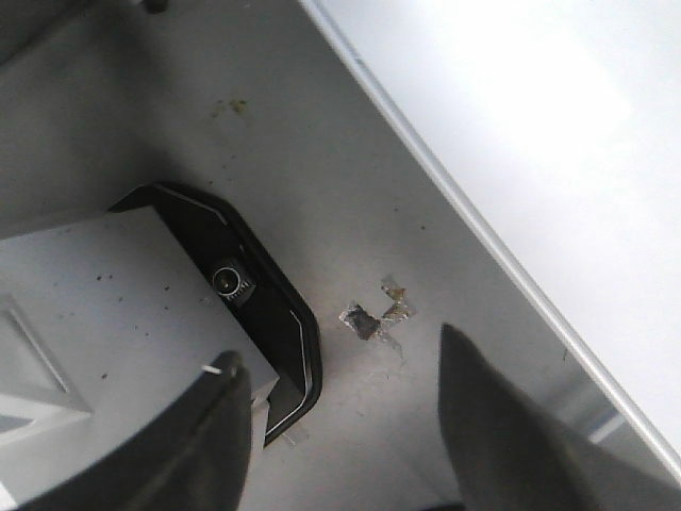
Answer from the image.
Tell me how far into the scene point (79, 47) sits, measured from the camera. approx. 111.0 cm
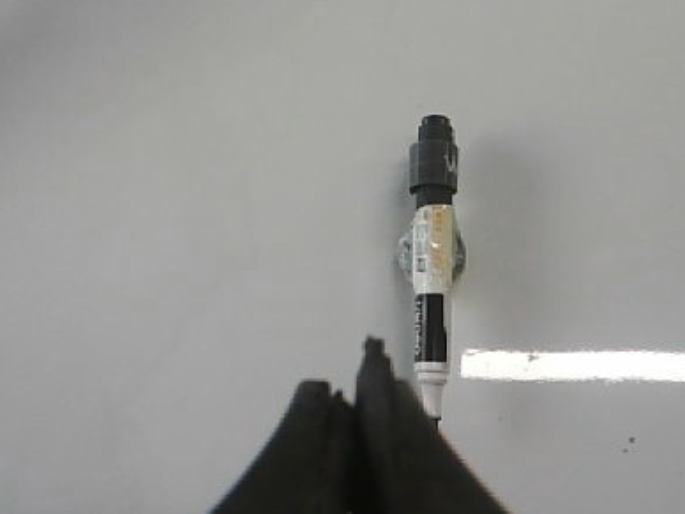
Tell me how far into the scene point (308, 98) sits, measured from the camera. approx. 40.7 cm
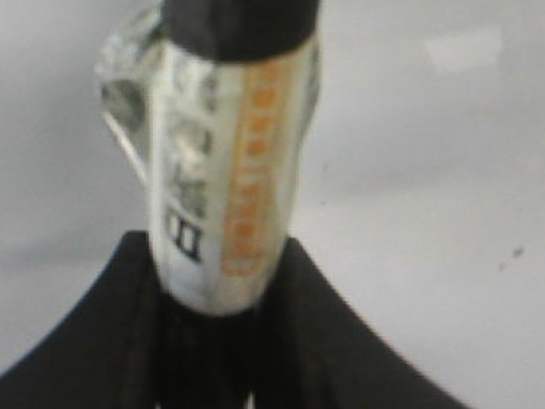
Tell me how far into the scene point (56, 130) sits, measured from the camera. approx. 14.0 cm
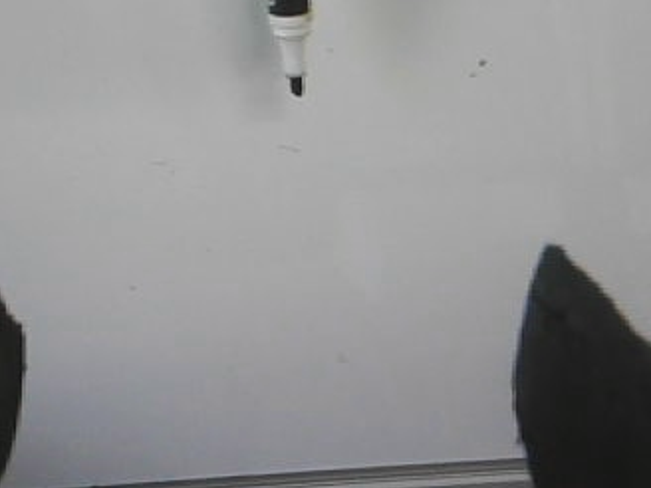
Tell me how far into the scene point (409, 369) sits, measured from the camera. approx. 41.3 cm
